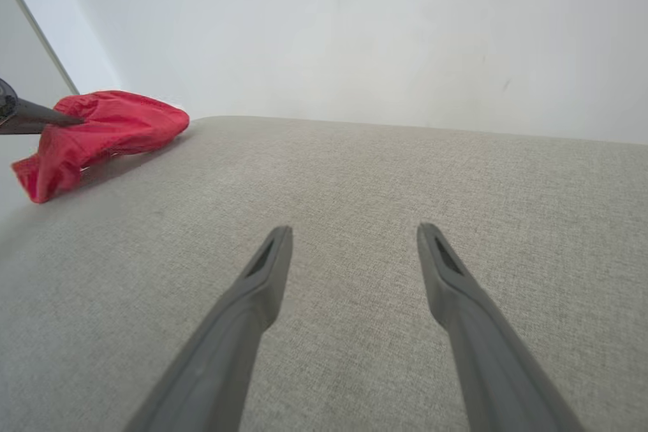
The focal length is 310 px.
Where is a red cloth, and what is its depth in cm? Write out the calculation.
Position in the image: (131, 124)
Endpoints: (78, 96), (108, 158)
Size in the image = sqrt((108 - 78)^2 + (158 - 96)^2) = 69 px
Actual size: about 8.5 cm
Depth = focal length * actual size / size in the image = 310 * 8.5 / 69 = 38.2 cm
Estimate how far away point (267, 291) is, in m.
0.085
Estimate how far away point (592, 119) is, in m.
0.423
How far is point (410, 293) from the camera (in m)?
0.167
